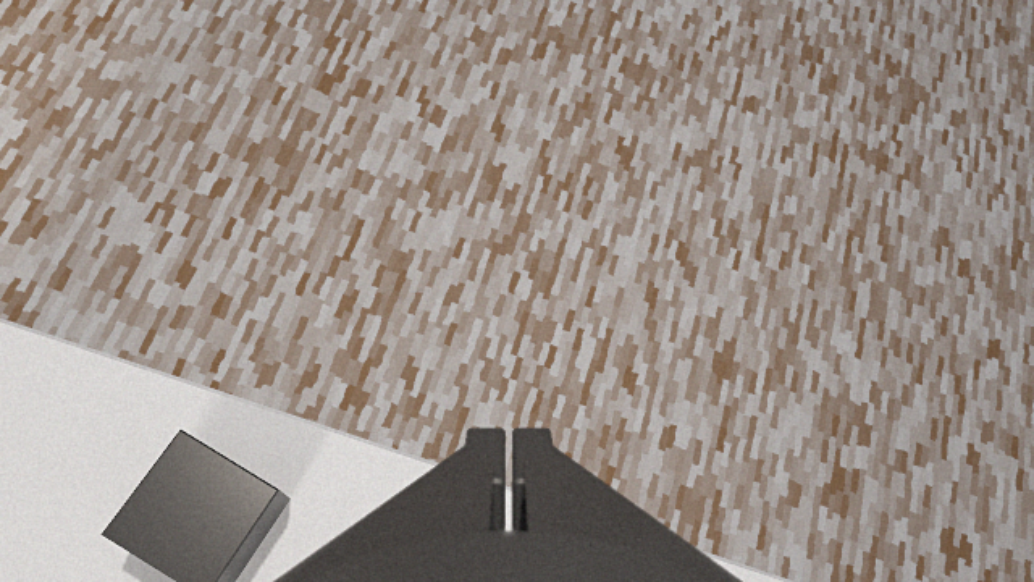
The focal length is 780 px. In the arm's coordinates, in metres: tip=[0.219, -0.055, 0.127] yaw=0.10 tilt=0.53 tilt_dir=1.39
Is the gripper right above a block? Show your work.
Block: pixel (196, 514)
Where the gripper would land: (428, 531)
Offset right in the image ≈ -0.090 m
Offset up in the image ≈ 0.003 m
Image right, in the arm's axes = (cos(yaw), sin(yaw)) = (cos(0.10), sin(0.10)) = (0.995, 0.100)
Image up, in the arm's axes = (-sin(yaw), cos(yaw)) = (-0.100, 0.995)
Move = offset right · image right + offset up · image up = -0.090 · (0.995, 0.100) + 0.003 · (-0.100, 0.995) = (-0.090, -0.006) m
New position = tip + move = (0.219, -0.055) + (-0.090, -0.006) = (0.129, -0.061) m
Length of the move = √((-0.090)² + (-0.006)²) = 0.090 m
Lined up (within 0.02 m)? 0.090 ≥ 0.02, so no
